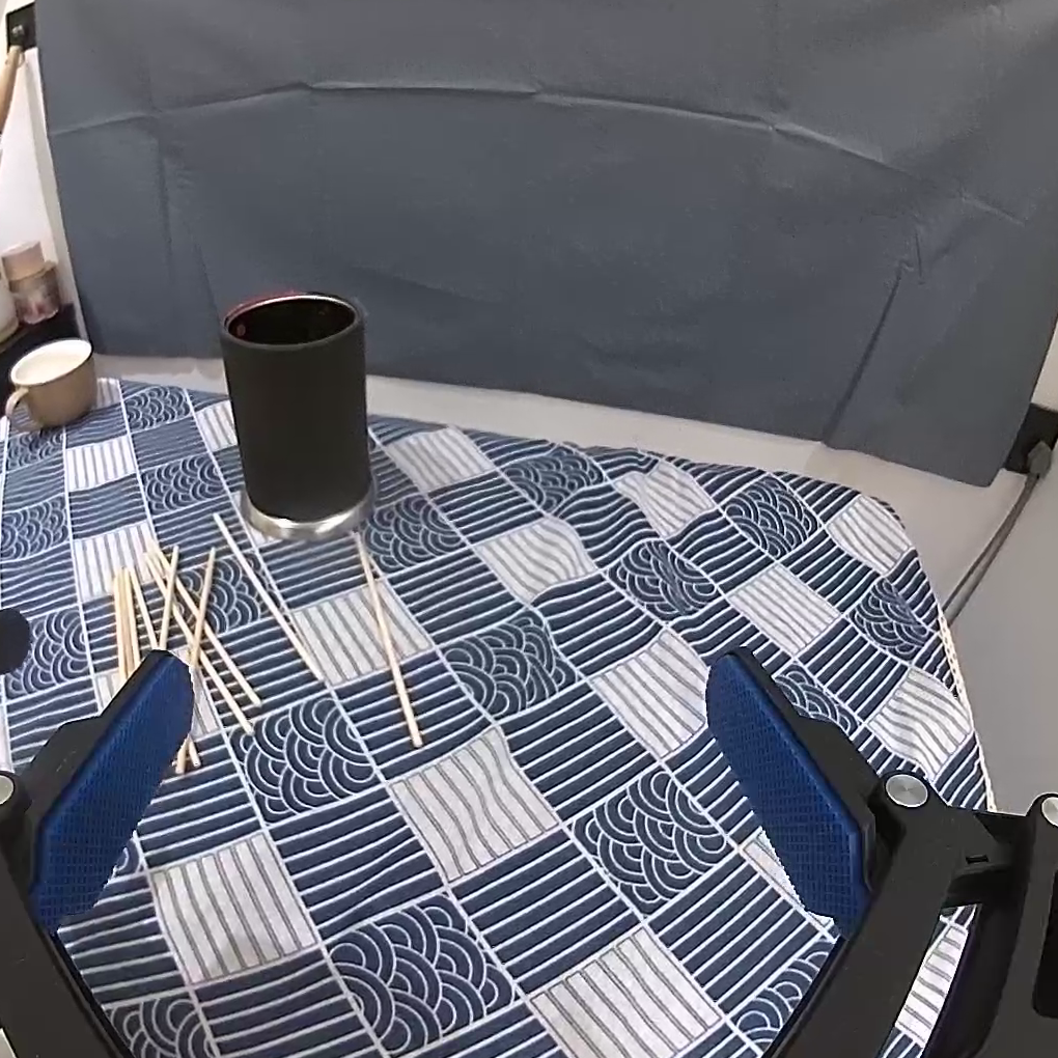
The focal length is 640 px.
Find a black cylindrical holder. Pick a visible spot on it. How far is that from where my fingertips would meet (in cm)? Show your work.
Where the fingertips would meet: pixel (447, 652), depth ≈ 12.9 cm
Black cylindrical holder: pixel (296, 365), depth ≈ 41.6 cm
Forward = object depth - fingertip depth = 41.6 - 12.9 = 28.7 cm
Right of the fingertips ≈ -9.8 cm
Down from the fingertips ≈ -11.0 cm
Distance = sqrt(forward^2 + right^2 + down^2) = sqrt(28.7^2 + (-9.8)^2 + (-11.0)^2) = 32.3 cm
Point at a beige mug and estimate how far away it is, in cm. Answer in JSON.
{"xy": [54, 380], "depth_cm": 57.7}
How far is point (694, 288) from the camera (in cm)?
54.9
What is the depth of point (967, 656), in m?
0.64
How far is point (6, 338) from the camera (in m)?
0.66
